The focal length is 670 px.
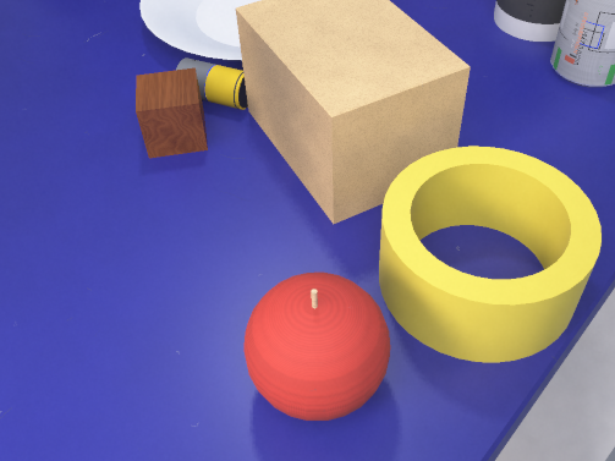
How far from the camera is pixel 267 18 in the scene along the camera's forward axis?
393 millimetres

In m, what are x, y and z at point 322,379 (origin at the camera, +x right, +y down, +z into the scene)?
(0.006, 0.060, 0.272)

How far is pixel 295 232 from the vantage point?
1.275 feet

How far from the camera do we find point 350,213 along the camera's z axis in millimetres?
391

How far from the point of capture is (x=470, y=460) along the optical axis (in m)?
0.297

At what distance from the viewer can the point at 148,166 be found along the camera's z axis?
0.431m

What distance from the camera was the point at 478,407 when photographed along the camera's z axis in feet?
1.026

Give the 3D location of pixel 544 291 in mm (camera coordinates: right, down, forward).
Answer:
(104, 27, 296)

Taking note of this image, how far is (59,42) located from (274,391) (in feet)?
1.245

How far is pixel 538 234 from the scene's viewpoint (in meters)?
0.360

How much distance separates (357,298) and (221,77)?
224mm

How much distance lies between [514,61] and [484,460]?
30.5 centimetres

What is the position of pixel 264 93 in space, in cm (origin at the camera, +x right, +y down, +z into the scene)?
(-2.7, -8.5, 41.5)

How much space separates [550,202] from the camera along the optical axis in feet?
1.116

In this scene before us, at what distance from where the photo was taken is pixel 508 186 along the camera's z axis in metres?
0.358

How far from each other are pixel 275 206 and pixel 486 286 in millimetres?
149
